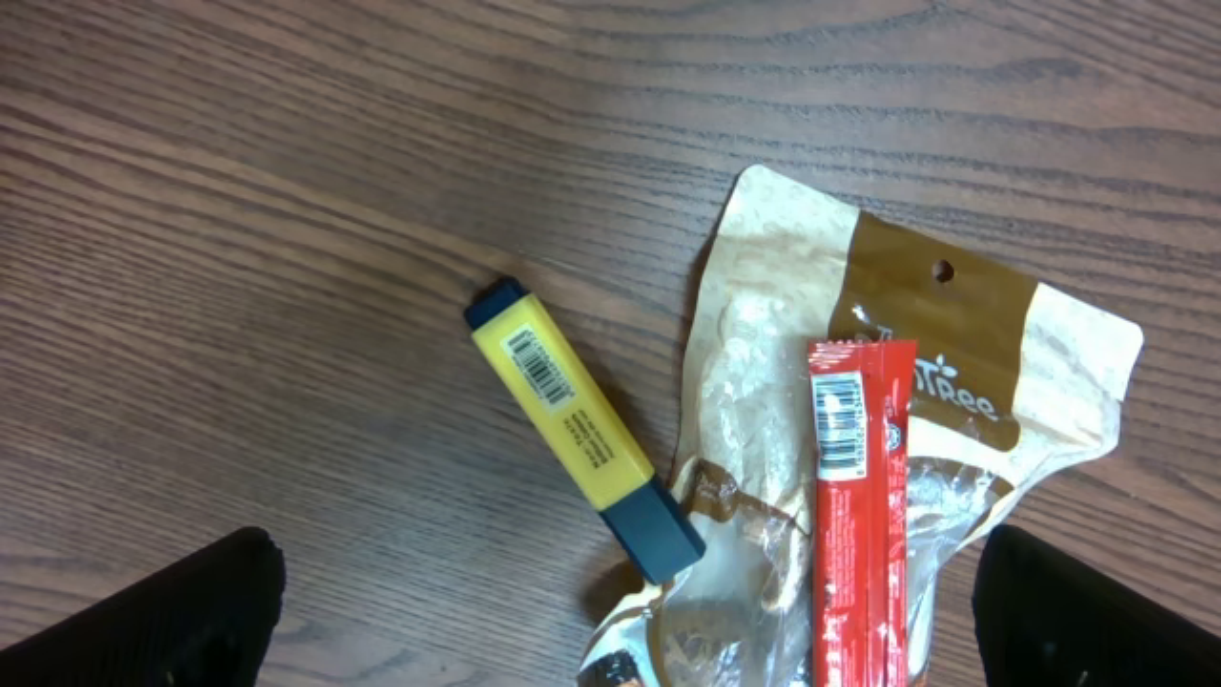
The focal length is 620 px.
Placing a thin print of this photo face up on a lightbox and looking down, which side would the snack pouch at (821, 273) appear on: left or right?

right

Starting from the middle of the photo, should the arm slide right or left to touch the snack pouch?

right

